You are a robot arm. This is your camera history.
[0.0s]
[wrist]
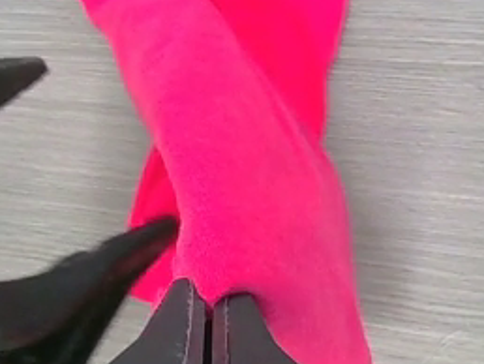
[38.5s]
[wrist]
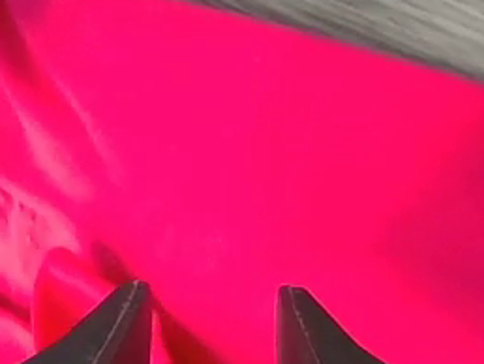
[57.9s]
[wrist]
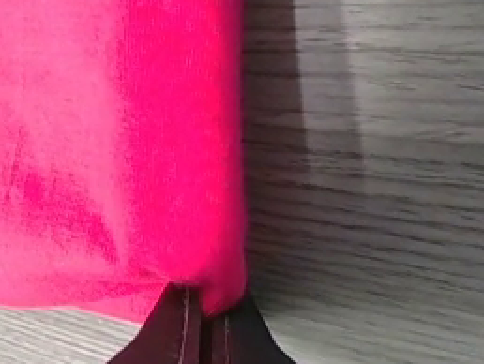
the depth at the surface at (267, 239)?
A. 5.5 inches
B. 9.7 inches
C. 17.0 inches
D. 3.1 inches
A.
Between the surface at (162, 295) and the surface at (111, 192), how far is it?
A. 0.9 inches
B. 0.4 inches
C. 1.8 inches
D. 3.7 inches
A.
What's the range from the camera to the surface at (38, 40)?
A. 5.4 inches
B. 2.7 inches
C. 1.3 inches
A.
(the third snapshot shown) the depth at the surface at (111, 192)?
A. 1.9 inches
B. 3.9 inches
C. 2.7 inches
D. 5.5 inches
D.
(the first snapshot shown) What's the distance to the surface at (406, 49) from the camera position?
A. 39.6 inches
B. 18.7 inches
B.
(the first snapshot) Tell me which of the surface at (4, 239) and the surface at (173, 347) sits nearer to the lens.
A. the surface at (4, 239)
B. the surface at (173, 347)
B.
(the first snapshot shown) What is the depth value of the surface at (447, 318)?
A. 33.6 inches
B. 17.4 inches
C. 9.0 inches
B.
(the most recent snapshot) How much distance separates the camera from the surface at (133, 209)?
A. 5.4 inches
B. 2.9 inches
A.
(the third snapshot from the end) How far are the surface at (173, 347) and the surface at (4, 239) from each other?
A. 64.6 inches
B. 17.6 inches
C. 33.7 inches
B.
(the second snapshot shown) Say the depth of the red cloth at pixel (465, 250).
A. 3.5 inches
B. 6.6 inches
B.
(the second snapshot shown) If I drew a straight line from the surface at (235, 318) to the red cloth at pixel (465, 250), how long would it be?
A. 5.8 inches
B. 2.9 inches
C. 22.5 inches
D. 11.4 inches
B.
